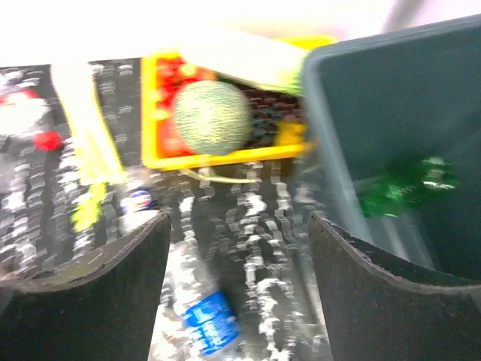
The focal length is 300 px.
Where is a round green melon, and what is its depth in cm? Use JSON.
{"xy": [211, 109], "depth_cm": 40.6}
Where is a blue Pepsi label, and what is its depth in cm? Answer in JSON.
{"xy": [209, 320], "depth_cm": 41.8}
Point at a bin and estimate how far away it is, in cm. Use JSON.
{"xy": [391, 97], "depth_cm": 29.6}
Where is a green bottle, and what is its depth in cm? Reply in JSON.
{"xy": [408, 184], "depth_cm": 46.8}
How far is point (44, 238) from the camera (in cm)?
51.5
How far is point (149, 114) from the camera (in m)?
0.526
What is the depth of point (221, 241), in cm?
51.6
